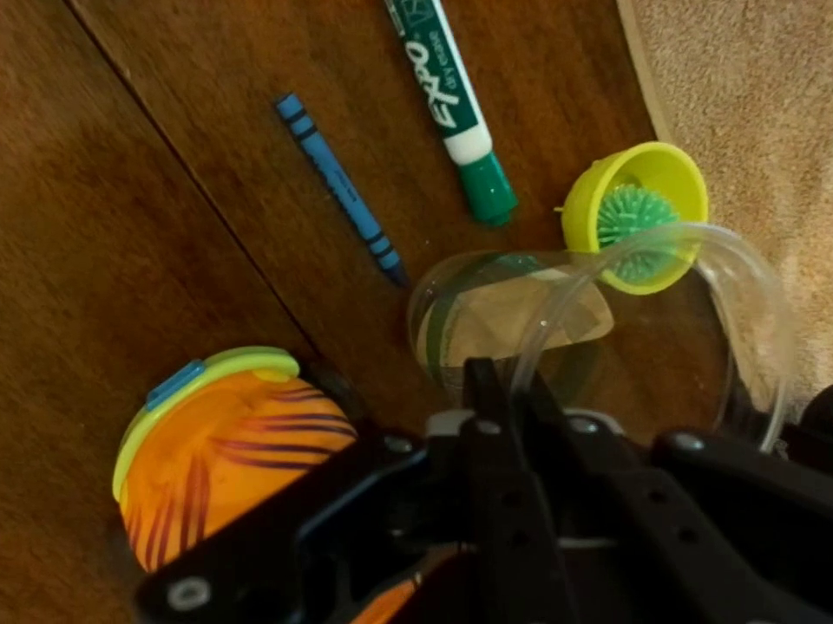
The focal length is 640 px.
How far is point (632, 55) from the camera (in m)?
0.271
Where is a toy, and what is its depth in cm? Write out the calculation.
Position in the image: (232, 480)
Edge pixels: (118, 502), (304, 381)
Span in the image = sqrt((304 - 118)**2 + (502 - 381)**2) = 222 px
Actual span ~ 6.7 cm
Distance from the camera = focal length * actual span / span in the image = 640 * 6.7 / 222 = 19.3 cm
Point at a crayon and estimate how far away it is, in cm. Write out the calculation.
Position in the image: (346, 195)
Edge pixels: (282, 97), (405, 286)
Span in the image = sqrt((405 - 282)**2 + (286 - 97)**2) = 225 px
Actual span ~ 8.4 cm
Distance from the camera = focal length * actual span / span in the image = 640 * 8.4 / 225 = 23.9 cm
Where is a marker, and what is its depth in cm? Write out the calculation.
Position in the image: (447, 94)
Edge pixels: (432, 117), (477, 99)
Span in the image = sqrt((477 - 432)**2 + (117 - 99)**2) = 48 px
Actual span ~ 1.7 cm
Distance from the camera = focal length * actual span / span in the image = 640 * 1.7 / 48 = 22.7 cm
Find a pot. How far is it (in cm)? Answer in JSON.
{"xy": [584, 204], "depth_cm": 24.7}
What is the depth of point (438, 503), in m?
0.122
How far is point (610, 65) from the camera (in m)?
0.269
